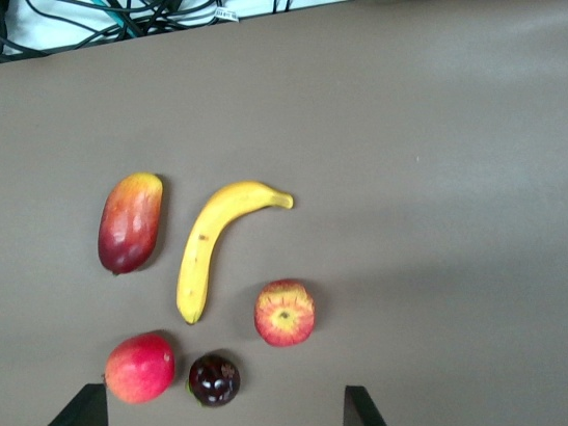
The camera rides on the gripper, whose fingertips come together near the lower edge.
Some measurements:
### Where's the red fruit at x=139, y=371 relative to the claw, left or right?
Left.

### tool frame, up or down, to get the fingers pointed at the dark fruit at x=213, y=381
Down.

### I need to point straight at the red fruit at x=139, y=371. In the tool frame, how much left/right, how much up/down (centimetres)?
Left: 11.2 cm, then down: 9.1 cm.

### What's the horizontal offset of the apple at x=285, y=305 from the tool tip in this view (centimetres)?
Right: 4.7 cm.

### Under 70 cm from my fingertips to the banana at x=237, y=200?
Yes.

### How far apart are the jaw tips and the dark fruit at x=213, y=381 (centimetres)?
29.9 cm.

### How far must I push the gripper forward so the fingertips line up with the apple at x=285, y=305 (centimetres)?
26.3 cm.

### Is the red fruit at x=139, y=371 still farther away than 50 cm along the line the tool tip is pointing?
No.

